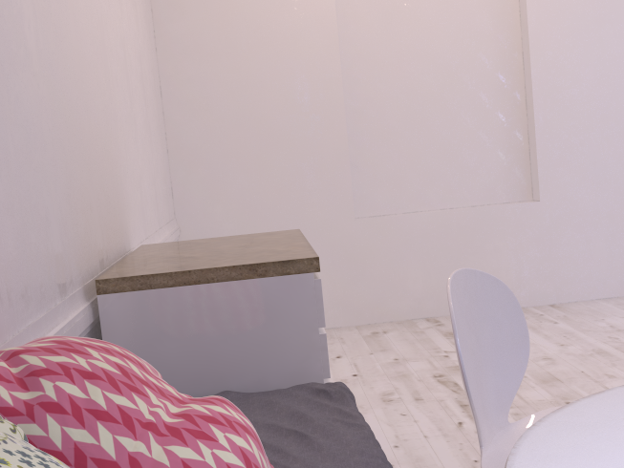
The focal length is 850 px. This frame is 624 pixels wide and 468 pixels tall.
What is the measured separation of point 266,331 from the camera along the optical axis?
2.50 m

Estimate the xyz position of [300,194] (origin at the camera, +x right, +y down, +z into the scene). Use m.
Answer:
(-0.07, -0.26, 5.48)

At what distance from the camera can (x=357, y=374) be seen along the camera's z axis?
14.3 ft

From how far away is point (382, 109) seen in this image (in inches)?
221

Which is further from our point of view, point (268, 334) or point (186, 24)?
point (186, 24)

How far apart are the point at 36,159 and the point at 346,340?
130 inches

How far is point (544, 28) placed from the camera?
5497 mm

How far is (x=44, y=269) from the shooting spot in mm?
2066

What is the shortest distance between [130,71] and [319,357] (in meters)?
2.09

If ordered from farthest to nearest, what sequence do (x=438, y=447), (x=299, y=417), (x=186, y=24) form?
1. (x=186, y=24)
2. (x=438, y=447)
3. (x=299, y=417)

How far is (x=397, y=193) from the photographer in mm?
5660

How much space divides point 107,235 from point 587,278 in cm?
372

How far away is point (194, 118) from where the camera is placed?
17.7 feet

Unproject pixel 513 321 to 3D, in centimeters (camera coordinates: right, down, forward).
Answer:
(50, 22, 211)

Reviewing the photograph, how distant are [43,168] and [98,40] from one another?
1.20 meters

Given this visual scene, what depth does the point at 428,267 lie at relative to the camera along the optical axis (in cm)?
558

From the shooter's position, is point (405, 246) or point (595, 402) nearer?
point (595, 402)

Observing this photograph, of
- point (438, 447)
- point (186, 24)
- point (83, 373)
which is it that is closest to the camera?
point (83, 373)

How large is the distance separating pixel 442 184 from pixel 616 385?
222 cm

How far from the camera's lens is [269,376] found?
2512 mm

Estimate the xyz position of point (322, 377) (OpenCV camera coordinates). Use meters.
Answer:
(0.03, 0.43, 2.52)

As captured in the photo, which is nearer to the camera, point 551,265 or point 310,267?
point 310,267

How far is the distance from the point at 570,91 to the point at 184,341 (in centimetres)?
390
